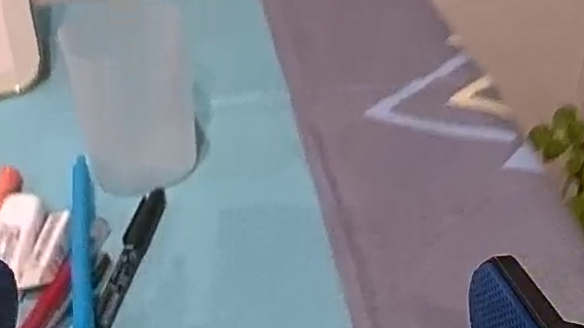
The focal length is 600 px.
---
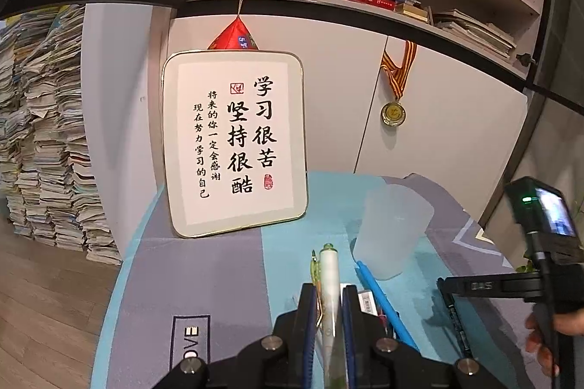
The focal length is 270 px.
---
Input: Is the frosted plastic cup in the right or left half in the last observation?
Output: right
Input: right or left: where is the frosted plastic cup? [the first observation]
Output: left
